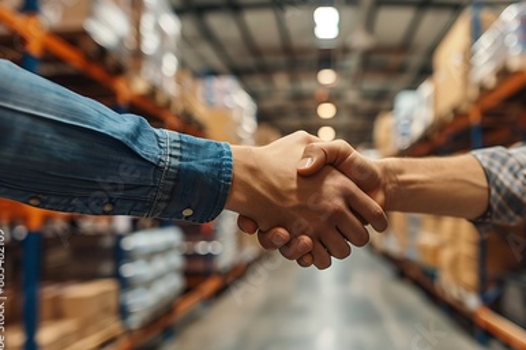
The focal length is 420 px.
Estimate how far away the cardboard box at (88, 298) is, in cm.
270.3
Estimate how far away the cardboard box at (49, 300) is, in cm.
257.0
